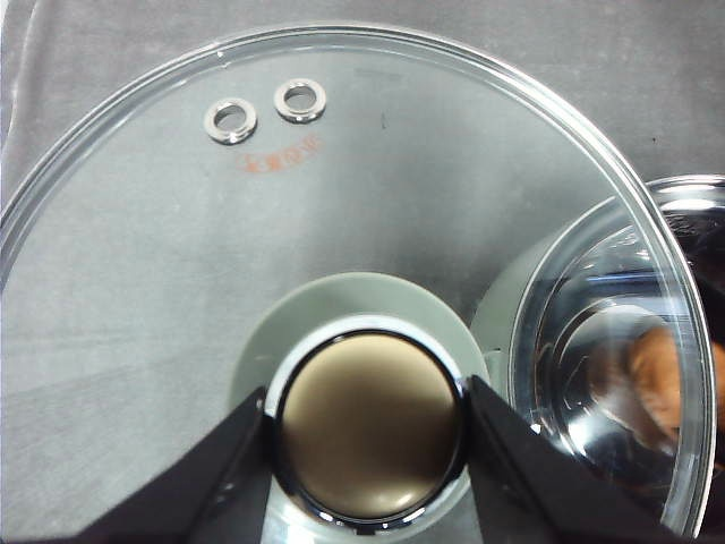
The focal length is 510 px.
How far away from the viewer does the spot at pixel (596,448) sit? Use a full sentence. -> As far as I can tell, the spot at pixel (596,448) is 35.5 cm from the camera.
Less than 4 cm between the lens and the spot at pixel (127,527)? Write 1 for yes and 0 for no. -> 0
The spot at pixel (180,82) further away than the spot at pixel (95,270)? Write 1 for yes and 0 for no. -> 0
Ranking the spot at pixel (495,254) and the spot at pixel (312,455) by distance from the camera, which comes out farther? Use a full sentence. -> Seen from the camera, of the spot at pixel (495,254) and the spot at pixel (312,455) the further one is the spot at pixel (495,254).
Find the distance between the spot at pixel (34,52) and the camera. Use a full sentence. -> The spot at pixel (34,52) lies at roughly 47.8 cm from the camera.
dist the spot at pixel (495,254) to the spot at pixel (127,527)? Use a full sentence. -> As the crow flies, the spot at pixel (495,254) to the spot at pixel (127,527) is 38.8 cm.
